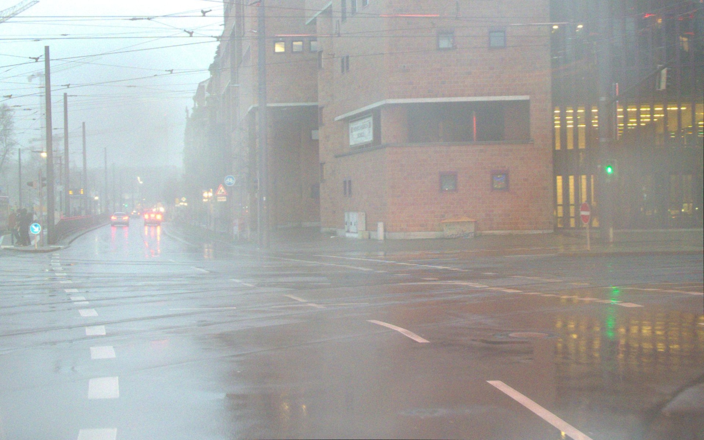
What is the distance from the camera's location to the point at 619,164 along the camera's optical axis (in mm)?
50170

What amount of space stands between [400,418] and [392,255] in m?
50.2

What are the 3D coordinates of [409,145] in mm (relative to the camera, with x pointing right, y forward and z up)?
(2811, 59040, 3255)

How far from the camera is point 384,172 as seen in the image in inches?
2428

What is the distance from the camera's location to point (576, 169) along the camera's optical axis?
5874 centimetres

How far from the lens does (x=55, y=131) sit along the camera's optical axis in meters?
49.9

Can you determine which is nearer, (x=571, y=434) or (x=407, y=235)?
(x=571, y=434)

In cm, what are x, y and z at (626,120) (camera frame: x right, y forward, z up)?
(1105, 5024, 379)

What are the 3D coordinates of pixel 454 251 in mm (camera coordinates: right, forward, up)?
(4949, 59087, -1687)

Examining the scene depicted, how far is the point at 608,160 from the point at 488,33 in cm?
1094

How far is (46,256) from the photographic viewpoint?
49812 mm

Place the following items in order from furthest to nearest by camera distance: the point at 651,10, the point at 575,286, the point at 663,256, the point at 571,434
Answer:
the point at 651,10 > the point at 663,256 > the point at 575,286 > the point at 571,434

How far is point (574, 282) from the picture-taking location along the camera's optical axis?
80.2 ft

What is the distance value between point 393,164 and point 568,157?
825cm

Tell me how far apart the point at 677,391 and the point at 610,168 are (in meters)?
41.3

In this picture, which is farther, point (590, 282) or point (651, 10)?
point (651, 10)

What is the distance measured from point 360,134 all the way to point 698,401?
59.6m

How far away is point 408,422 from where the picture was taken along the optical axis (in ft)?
29.6

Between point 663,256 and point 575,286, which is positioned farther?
point 663,256

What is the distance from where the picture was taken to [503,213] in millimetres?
58593

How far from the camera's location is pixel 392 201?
59.9 m

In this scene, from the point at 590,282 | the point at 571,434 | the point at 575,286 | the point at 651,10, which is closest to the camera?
the point at 571,434

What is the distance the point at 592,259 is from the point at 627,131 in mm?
18681
